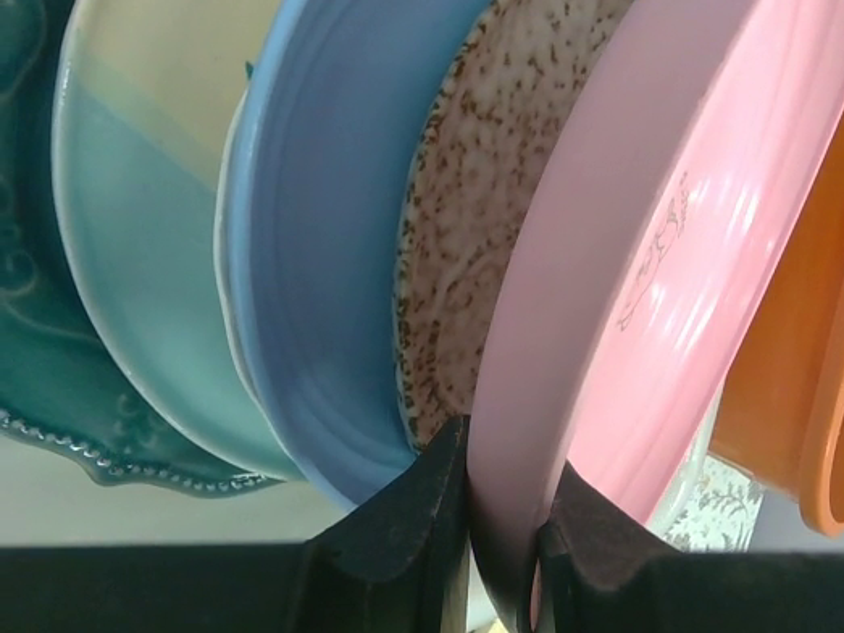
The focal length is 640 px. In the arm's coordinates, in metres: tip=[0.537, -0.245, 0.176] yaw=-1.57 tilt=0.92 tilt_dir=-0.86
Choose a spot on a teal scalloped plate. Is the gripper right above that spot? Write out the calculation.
Teal scalloped plate: pixel (70, 401)
Going straight down, the gripper lands at: (383, 382)
Offset right in the image: about -0.067 m
Offset up in the image: about -0.003 m
Image right, in the arm's axes = (cos(yaw), sin(yaw)) = (cos(-1.57), sin(-1.57)) = (0.001, -1.000)
Image up, in the arm's axes = (-sin(yaw), cos(yaw)) = (1.000, 0.001)
Move = offset right * image right + offset up * image up = -0.067 * (0.001, -1.000) + (-0.003) * (1.000, 0.001) = (-0.003, 0.067) m
New position = tip + move = (0.537, -0.245) + (-0.003, 0.067) = (0.534, -0.178) m
Length of the move = sqrt((-0.003)^2 + 0.067^2) = 0.067 m
Lined up (within 0.02 m)? 0.067 >= 0.02, so no
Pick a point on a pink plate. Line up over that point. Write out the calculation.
Pink plate: pixel (565, 372)
Going straight down, the gripper lands at: (383, 382)
Offset right in the image: about -0.030 m (measured in the arm's xy plane; from this camera angle, the point appears right of the landing spot)
Offset up in the image: about 0.035 m
Image right, in the arm's axes = (cos(yaw), sin(yaw)) = (cos(-1.57), sin(-1.57)) = (0.001, -1.000)
Image up, in the arm's axes = (-sin(yaw), cos(yaw)) = (1.000, 0.001)
Move = offset right * image right + offset up * image up = -0.030 * (0.001, -1.000) + 0.035 * (1.000, 0.001) = (0.035, 0.030) m
New position = tip + move = (0.537, -0.245) + (0.035, 0.030) = (0.572, -0.215) m
Length of the move = sqrt(0.035^2 + 0.030^2) = 0.046 m
Lined up before the move (within 0.02 m)? 0.046 >= 0.02, so no
